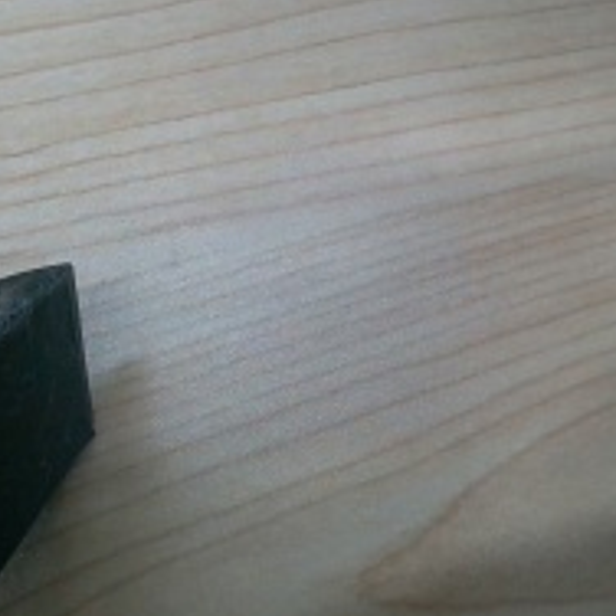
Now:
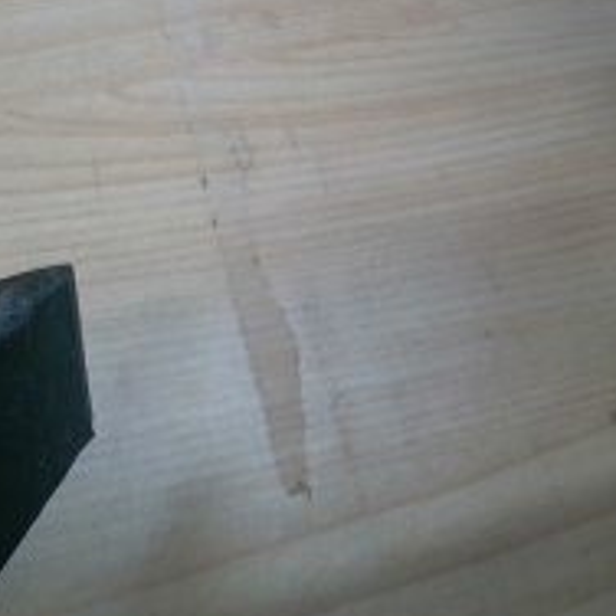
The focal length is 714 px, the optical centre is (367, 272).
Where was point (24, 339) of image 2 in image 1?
on the gripper
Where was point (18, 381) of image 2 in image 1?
on the gripper
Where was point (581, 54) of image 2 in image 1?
out of view
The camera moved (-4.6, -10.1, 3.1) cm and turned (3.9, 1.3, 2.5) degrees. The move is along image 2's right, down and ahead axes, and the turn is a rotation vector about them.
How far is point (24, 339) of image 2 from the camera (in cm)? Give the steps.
Same point in image 1: it moves with the camera, so can't triangulate
Estimated depth ≈ 7.3 cm
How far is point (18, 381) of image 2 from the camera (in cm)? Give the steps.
Same point in image 1: it moves with the camera, so can't triangulate
Estimated depth ≈ 7.2 cm
